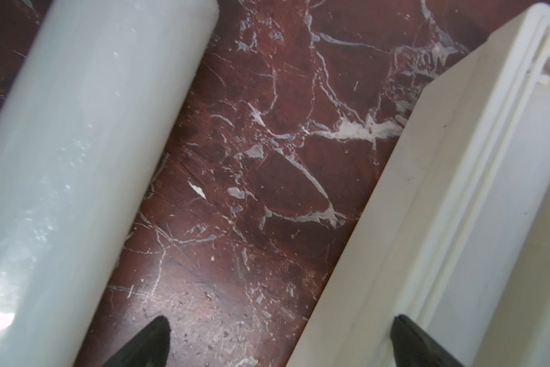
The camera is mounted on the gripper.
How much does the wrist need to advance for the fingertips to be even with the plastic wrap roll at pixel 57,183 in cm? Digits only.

3

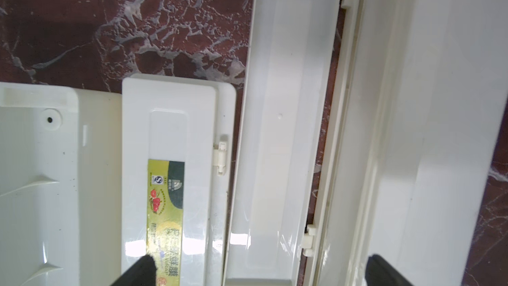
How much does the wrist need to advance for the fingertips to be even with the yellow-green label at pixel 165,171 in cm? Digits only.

10

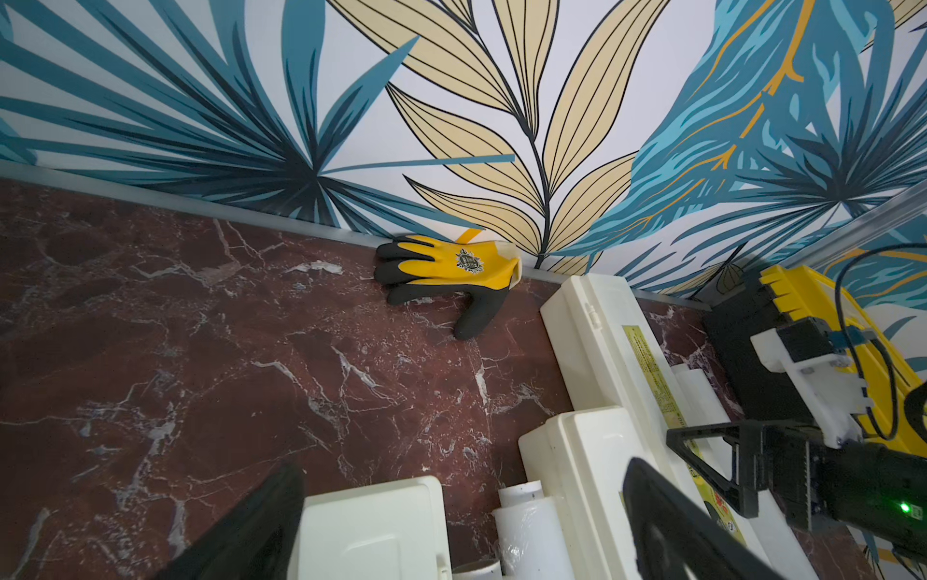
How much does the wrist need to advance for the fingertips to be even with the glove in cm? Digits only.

30

